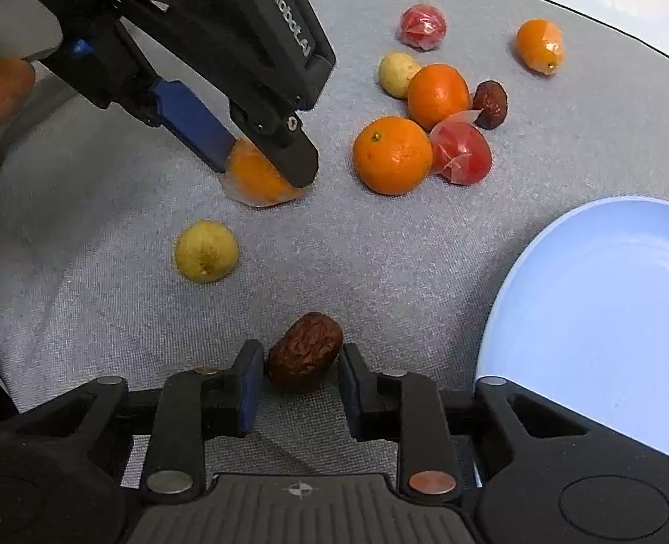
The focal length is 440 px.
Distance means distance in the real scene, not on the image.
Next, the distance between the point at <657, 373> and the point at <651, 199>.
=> 0.082 m
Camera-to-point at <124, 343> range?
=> 0.180 m
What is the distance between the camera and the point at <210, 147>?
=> 0.188 m
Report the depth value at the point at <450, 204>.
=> 0.210 m
